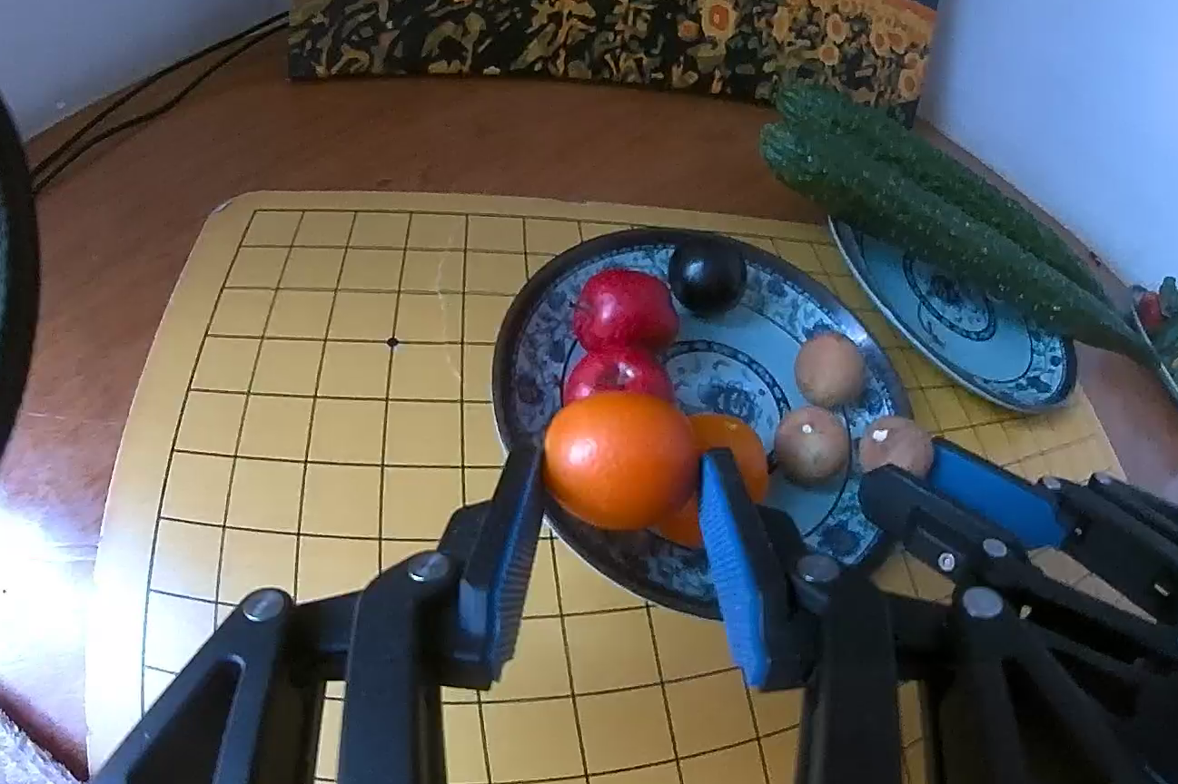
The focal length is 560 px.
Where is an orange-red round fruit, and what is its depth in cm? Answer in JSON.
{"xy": [621, 458], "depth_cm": 10.8}
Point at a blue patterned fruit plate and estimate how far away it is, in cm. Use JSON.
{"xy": [732, 364], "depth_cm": 19.5}
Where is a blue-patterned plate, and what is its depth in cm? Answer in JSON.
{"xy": [980, 339], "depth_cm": 24.2}
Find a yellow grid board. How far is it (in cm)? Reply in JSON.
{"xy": [293, 450], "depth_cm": 13.9}
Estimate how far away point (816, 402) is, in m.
0.182
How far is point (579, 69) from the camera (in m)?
0.326
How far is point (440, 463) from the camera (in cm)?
15.0
